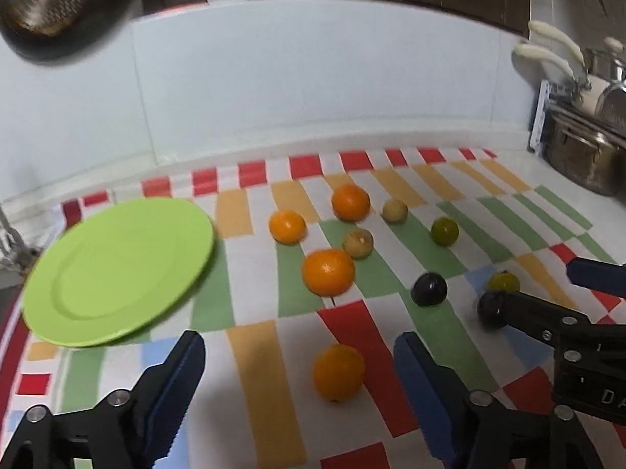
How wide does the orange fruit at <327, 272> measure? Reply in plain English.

The orange fruit at <327, 272> is roughly 40mm across.

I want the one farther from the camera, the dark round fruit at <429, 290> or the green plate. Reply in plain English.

For the dark round fruit at <429, 290> versus the green plate, the deeper object is the green plate.

